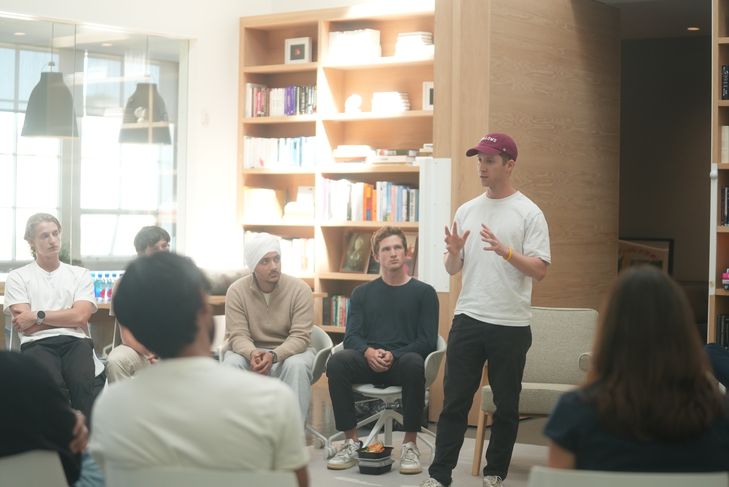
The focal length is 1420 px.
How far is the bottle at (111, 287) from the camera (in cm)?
1014.0
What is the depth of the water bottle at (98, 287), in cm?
1006.0
